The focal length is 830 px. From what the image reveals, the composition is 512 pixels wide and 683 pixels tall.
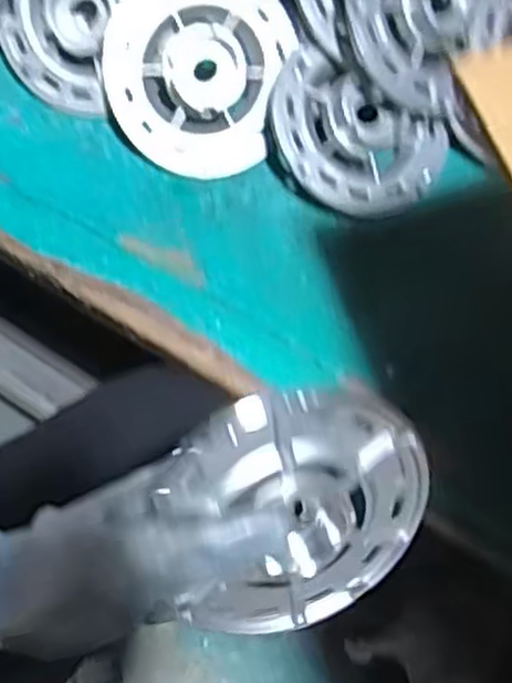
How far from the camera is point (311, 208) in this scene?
50.1cm

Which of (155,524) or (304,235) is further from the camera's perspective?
(304,235)

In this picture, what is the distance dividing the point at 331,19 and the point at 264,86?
5.1 cm

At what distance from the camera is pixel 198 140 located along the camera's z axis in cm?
50.3

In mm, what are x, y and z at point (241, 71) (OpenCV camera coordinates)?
(-9, -151, 482)

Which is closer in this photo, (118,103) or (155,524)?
(155,524)

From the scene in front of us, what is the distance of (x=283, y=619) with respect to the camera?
0.329 m

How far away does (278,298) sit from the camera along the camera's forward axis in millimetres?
479

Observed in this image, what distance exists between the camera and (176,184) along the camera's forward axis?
50.3 cm

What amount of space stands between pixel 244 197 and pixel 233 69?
2.79 inches

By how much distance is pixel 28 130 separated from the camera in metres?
0.514

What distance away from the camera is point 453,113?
498mm

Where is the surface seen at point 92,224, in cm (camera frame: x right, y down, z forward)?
(-9.6, -6.8, 49.1)

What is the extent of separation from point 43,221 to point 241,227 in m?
0.117

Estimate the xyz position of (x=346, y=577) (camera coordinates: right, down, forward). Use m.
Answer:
(0.037, 0.095, 0.331)

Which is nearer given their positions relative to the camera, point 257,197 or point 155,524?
point 155,524

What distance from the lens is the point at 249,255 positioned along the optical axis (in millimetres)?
488

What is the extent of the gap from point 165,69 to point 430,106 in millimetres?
151

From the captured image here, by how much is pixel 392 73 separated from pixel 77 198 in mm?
190

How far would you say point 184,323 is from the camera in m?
0.474

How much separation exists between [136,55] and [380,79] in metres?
0.139
